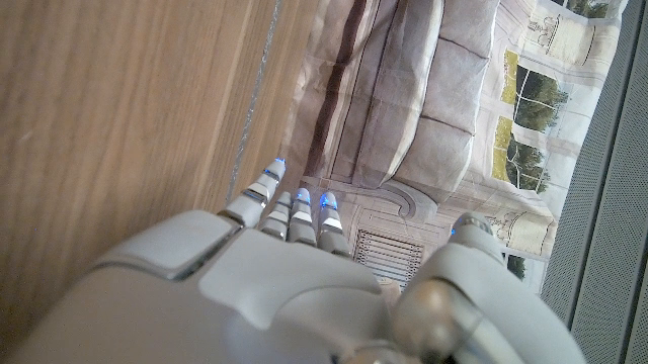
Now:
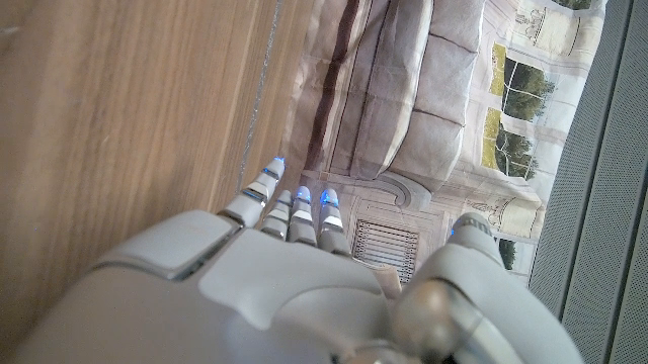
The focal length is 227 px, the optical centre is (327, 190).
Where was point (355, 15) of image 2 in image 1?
[362, 16]
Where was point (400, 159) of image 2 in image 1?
[406, 167]
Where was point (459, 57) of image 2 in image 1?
[469, 62]
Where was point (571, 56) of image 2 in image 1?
[586, 65]
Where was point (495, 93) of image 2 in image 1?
[507, 101]
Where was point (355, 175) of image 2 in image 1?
[358, 183]
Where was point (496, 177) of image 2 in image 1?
[507, 190]
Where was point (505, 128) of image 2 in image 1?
[516, 139]
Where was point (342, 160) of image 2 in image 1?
[344, 166]
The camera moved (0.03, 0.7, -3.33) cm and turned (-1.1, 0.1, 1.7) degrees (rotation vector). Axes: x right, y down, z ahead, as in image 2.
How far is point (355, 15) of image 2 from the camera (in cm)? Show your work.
Same point in image 1: (362, 16)
Lens distortion: small, but non-square pixels can throw off triangulation
Depth ≈ 61.1 cm
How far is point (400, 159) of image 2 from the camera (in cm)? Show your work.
Same point in image 1: (406, 167)
Lens distortion: small
With the camera's turn undone = (406, 167) rotated by (1.1, -0.1, -1.7) degrees = (405, 160)
Disparity in x = 405 - 400 = 5 px, too small to triangulate
Depth ≈ 57.9 cm
